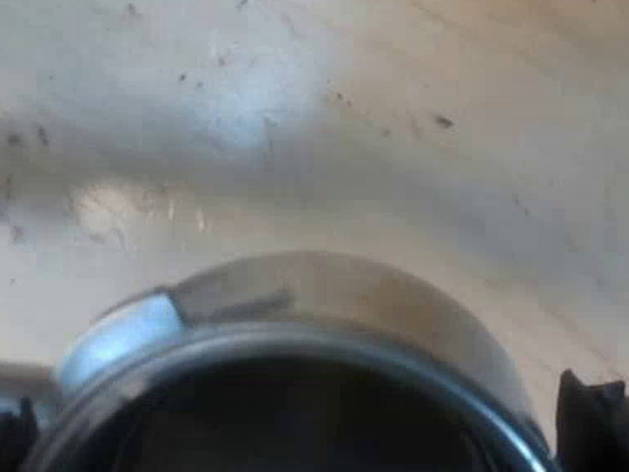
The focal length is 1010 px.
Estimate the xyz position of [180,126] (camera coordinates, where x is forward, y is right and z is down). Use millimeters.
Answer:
(243, -32, -26)

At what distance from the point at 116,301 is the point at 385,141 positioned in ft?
0.259

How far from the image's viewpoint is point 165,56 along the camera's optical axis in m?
0.240

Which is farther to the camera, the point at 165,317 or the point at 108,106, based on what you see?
the point at 108,106

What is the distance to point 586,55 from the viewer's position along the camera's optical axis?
23.3 cm

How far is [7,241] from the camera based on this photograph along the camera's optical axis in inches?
9.96

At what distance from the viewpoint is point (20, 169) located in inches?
9.79

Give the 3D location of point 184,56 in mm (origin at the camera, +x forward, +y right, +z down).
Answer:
(240, -31, -42)

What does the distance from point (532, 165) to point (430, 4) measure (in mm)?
45

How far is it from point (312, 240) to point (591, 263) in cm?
6.7

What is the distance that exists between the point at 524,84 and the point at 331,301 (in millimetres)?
144

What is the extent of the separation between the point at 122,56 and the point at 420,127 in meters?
0.072

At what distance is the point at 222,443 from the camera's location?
0.129m

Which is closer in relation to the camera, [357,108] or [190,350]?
[190,350]

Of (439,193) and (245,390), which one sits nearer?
(245,390)

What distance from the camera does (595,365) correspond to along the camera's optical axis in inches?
9.80

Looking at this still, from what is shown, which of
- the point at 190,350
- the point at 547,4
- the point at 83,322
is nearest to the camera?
the point at 190,350

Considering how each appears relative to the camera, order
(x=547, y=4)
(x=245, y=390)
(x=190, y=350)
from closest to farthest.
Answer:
(x=190, y=350), (x=245, y=390), (x=547, y=4)

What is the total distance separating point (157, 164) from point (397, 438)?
0.135m

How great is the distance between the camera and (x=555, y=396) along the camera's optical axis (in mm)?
251

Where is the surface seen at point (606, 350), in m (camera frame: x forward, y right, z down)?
(0.248, 0.071, 0.028)

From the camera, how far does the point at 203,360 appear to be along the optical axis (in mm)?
95

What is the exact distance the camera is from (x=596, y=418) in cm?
10.4
